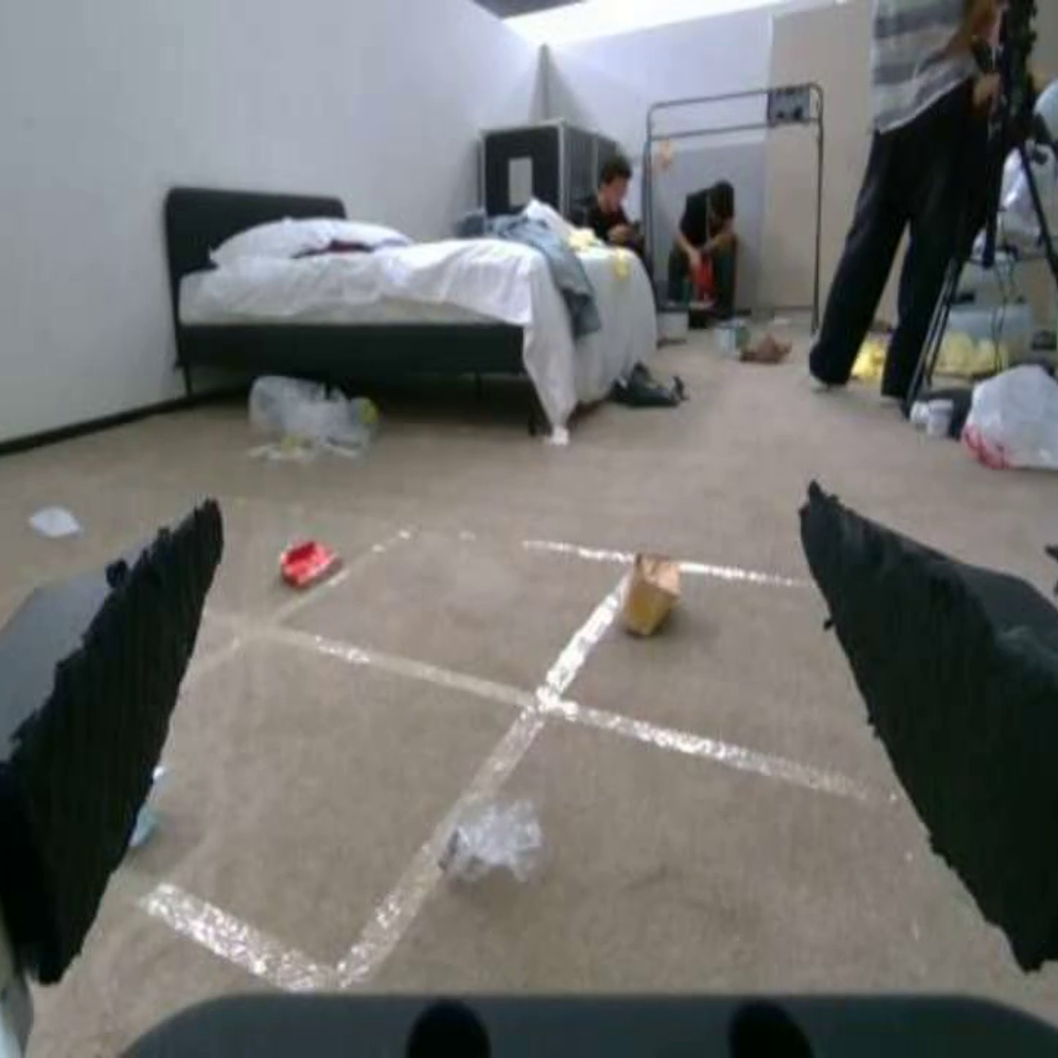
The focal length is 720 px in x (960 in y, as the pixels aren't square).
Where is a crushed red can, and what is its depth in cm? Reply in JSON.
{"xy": [307, 563], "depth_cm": 162.2}
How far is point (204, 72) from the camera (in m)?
3.645
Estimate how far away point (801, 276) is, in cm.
560.4
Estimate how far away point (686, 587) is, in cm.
149.5
